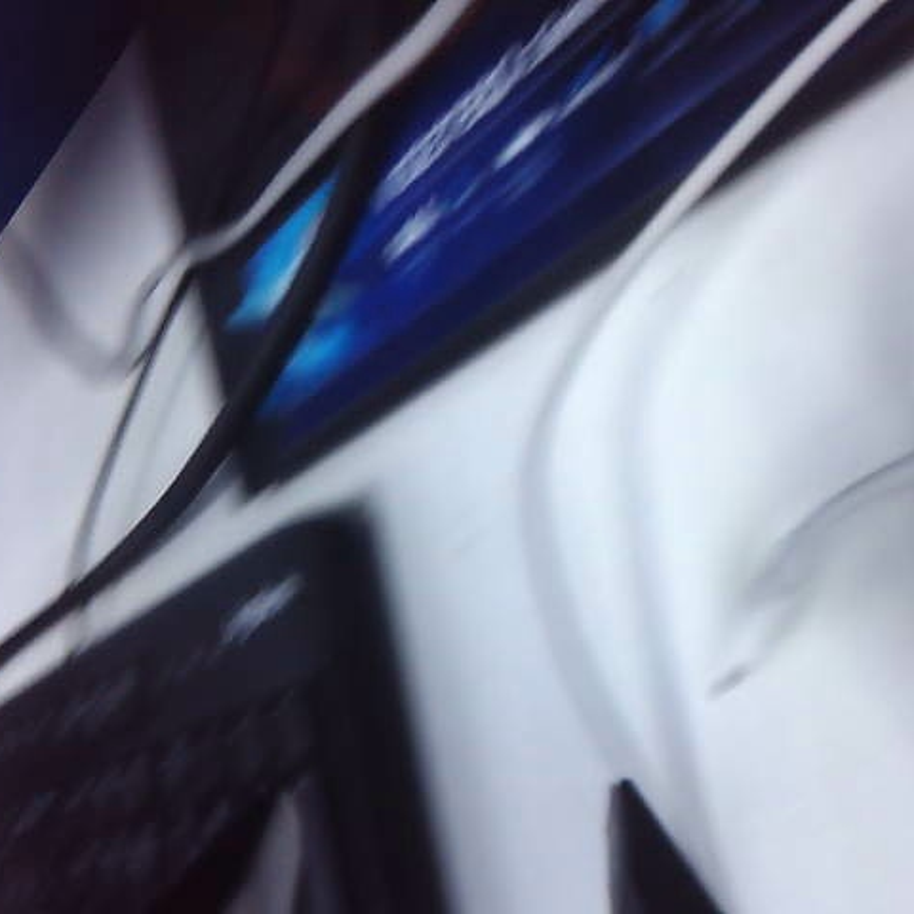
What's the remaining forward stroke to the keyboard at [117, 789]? Approximately 112 millimeters.
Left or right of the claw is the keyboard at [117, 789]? Left.
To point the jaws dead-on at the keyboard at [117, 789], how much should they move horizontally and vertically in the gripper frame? 123 millimeters left / 149 millimeters down.
